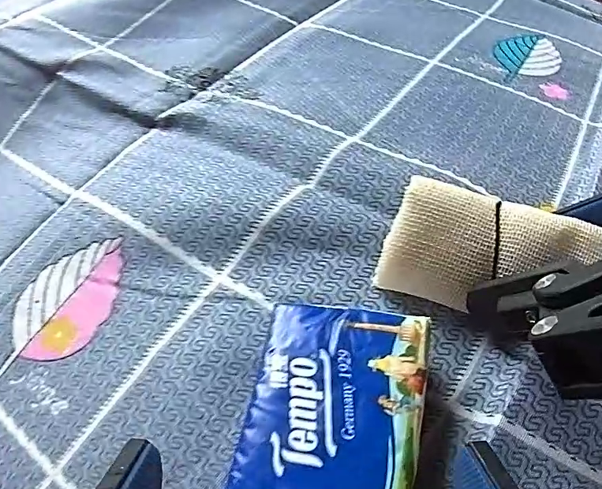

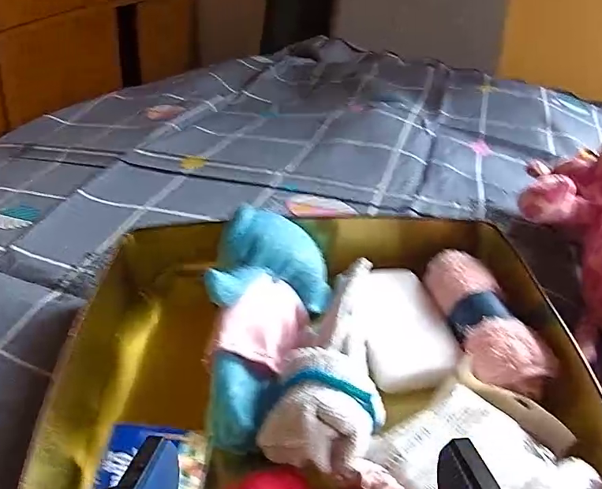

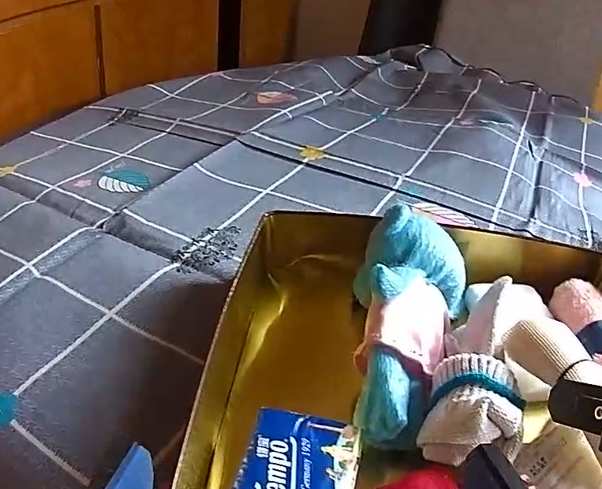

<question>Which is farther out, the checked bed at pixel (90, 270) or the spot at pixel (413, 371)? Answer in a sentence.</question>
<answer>Out of the checked bed at pixel (90, 270) and the spot at pixel (413, 371), the one further from the camera is the checked bed at pixel (90, 270).</answer>
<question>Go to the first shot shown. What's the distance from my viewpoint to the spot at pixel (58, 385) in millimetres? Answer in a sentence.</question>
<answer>Judging by eye, the spot at pixel (58, 385) is 172 mm from the camera.</answer>
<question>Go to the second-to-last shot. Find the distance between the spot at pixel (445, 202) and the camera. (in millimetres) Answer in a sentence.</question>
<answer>The distance from the camera to the spot at pixel (445, 202) comes out to 468 mm.</answer>
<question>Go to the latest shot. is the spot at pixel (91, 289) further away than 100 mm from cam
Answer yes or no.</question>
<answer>Yes.</answer>
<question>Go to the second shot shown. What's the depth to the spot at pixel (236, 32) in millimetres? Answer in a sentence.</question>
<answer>In camera coordinates, the spot at pixel (236, 32) has a depth of 1362 mm.</answer>
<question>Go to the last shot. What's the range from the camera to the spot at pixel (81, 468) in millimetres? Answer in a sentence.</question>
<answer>In camera coordinates, the spot at pixel (81, 468) has a depth of 216 mm.</answer>
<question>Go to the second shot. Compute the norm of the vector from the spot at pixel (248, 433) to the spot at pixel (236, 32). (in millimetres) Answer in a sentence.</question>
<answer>Measured point to point, the spot at pixel (248, 433) and the spot at pixel (236, 32) are 1372 mm apart.</answer>
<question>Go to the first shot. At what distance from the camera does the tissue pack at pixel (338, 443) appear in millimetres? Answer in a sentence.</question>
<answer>Looking through the camera, the tissue pack at pixel (338, 443) is about 126 mm away.</answer>
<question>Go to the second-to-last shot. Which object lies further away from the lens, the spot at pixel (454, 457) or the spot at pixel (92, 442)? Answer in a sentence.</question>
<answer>Of the spot at pixel (454, 457) and the spot at pixel (92, 442), the camera is farther from the spot at pixel (92, 442).</answer>
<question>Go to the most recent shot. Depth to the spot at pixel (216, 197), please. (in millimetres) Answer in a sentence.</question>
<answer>Relative to the camera, the spot at pixel (216, 197) sits at a depth of 458 mm.</answer>
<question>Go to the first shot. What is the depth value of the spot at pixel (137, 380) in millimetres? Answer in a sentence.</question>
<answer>The estimated depth of the spot at pixel (137, 380) from the camera is 172 mm.</answer>
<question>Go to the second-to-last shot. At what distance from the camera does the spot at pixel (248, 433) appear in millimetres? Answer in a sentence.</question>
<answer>The distance between the lens and the spot at pixel (248, 433) is 215 mm.</answer>
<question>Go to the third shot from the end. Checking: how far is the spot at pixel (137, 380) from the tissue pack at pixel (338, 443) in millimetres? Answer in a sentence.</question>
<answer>The estimated distance from the tissue pack at pixel (338, 443) to the spot at pixel (137, 380) is 86 mm.</answer>
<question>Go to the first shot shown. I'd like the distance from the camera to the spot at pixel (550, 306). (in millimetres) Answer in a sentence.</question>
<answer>In camera coordinates, the spot at pixel (550, 306) has a depth of 110 mm.</answer>
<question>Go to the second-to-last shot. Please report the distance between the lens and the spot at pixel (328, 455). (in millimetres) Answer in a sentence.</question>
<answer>The z-distance from the camera to the spot at pixel (328, 455) is 200 mm.</answer>
